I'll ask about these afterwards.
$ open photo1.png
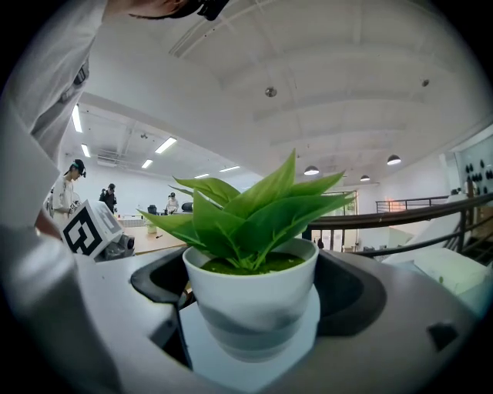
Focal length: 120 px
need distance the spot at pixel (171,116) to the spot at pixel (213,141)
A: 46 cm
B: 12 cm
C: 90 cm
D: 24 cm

C

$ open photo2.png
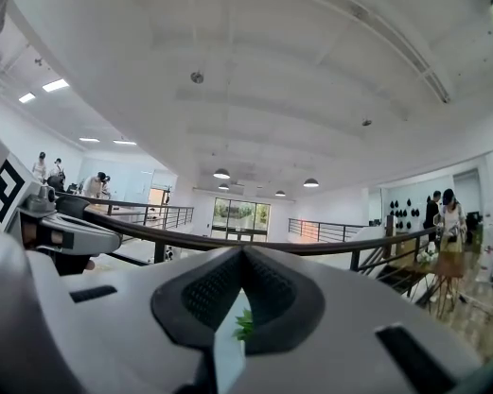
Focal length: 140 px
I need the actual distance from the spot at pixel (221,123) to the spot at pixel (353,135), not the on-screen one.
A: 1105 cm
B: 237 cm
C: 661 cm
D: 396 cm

D

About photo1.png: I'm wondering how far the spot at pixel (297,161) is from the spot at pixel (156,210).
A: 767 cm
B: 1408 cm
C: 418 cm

A

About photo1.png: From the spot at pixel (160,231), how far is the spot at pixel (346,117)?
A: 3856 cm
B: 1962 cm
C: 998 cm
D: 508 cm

D

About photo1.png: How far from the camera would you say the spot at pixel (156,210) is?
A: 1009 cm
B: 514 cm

B

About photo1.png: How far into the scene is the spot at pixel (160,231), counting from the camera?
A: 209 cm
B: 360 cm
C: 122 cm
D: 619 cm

C

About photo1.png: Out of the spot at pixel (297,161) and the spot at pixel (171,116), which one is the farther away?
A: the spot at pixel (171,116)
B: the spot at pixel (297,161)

B

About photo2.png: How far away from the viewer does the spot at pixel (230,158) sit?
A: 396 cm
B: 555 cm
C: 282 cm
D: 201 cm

B

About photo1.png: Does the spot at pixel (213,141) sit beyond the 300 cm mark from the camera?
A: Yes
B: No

B

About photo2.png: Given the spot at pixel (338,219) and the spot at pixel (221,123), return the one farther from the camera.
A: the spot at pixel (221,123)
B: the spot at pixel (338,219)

B

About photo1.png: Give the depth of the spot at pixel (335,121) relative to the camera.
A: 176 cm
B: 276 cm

B

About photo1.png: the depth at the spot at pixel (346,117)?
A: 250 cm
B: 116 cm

A

